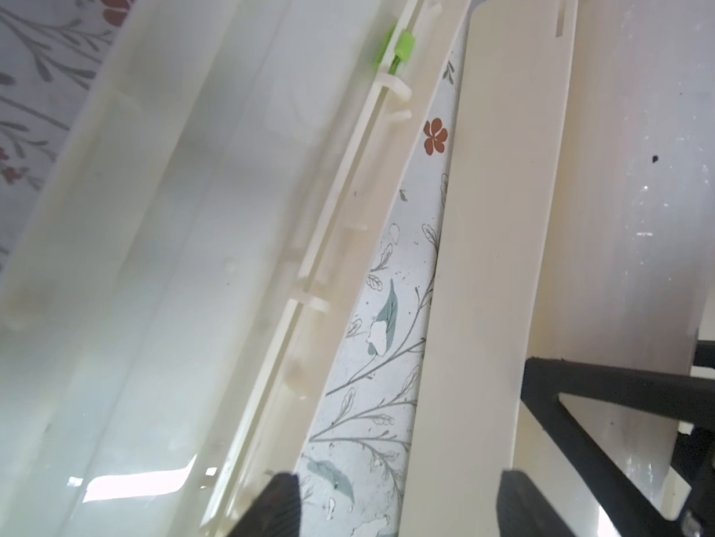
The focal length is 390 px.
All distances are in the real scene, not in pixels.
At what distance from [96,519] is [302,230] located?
0.115 m

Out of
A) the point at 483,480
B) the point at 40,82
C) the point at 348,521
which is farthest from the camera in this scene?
the point at 348,521

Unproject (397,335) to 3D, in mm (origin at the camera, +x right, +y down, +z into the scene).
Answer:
(21, 32, 195)

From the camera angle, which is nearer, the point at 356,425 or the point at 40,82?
the point at 40,82

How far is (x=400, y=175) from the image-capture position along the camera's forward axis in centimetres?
14.8

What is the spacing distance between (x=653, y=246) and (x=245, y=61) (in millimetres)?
158

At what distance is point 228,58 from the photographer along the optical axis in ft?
0.475

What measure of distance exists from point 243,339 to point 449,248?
0.100 metres

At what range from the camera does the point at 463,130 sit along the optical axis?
18.8cm

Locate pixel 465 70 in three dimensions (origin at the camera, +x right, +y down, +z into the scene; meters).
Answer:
(0.055, -0.093, 0.191)

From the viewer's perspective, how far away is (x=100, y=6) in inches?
5.16

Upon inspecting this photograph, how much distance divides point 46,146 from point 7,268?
3.5cm

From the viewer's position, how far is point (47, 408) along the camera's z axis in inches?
5.28

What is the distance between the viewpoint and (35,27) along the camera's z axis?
12.6 cm

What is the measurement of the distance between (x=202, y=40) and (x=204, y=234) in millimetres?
62

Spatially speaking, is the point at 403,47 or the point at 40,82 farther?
the point at 403,47

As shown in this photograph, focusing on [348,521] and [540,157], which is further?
[348,521]

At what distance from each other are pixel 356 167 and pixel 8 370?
0.129 metres

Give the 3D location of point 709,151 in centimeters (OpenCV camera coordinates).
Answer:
(12.1, -3.8, 11.8)

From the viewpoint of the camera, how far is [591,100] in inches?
5.38

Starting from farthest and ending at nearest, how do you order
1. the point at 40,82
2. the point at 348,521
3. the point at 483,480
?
the point at 348,521 → the point at 483,480 → the point at 40,82

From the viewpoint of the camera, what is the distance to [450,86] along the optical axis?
7.66 inches

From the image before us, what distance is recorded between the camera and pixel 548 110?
0.463ft
